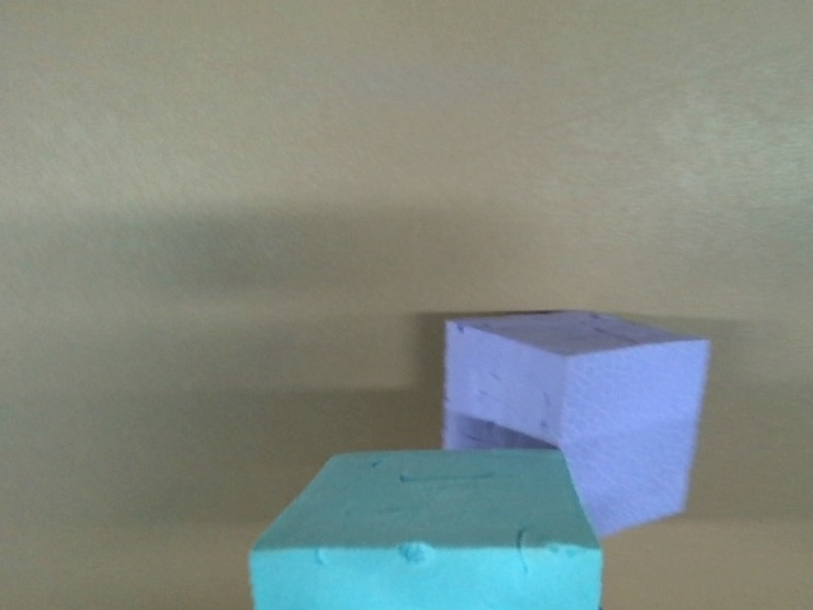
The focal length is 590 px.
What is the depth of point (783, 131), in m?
0.209
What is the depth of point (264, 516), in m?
0.256
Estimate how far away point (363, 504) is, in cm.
11.8
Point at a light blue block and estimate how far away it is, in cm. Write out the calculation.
Pixel: (425, 569)
Opposite edges: (252, 589), (599, 589)
Size in the image = 599 - 252 = 347 px
Physical size: about 6.1 cm
Depth = focal length * physical size / size in the image = 590 * 6.1 / 347 = 10.4 cm
